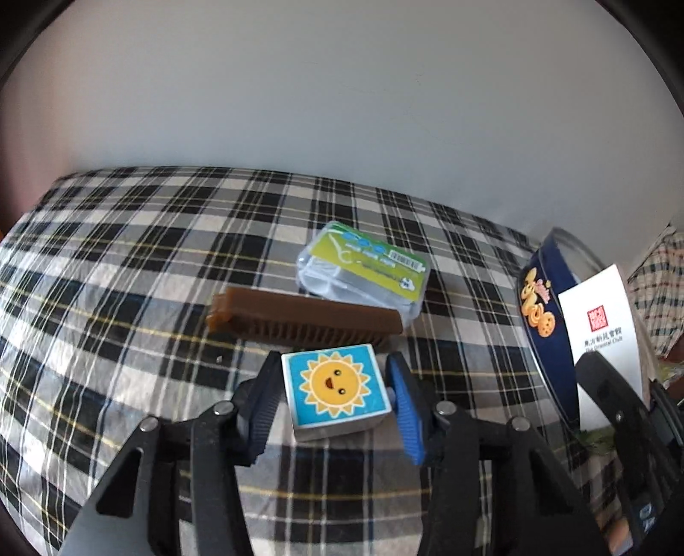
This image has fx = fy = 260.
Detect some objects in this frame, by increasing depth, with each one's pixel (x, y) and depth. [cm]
brown brush: [294, 320], 11.9 cm
clear plastic box: [343, 263], 15.2 cm

